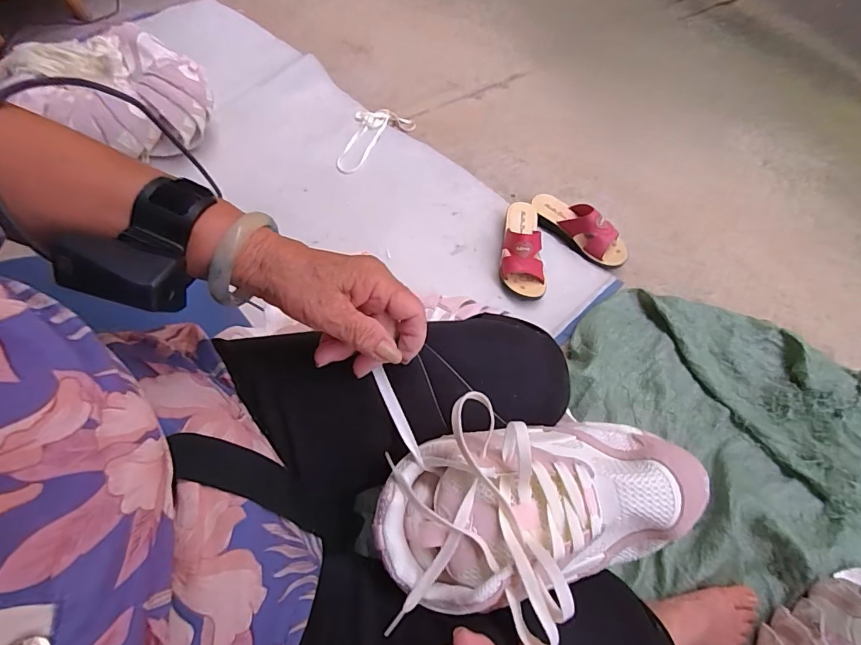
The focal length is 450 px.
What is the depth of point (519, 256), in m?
0.86
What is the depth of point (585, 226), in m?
0.90
